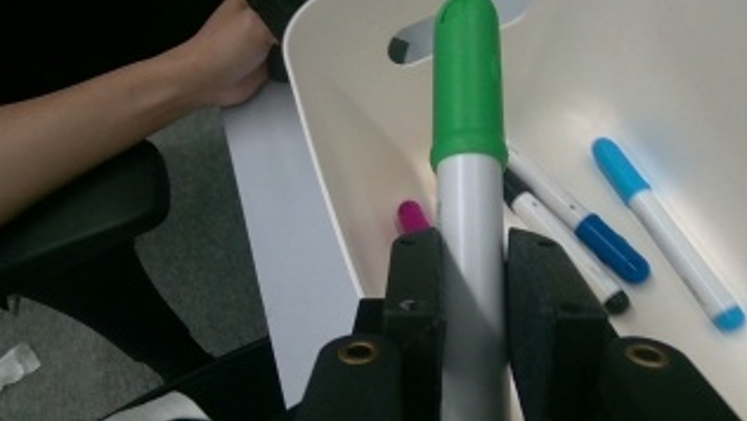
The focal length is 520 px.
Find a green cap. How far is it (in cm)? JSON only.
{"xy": [466, 29], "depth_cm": 13.8}
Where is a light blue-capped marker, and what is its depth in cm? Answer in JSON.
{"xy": [703, 285], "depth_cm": 27.3}
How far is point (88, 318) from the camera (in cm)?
45.9
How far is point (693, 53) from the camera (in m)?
0.246
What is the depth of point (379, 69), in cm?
28.1
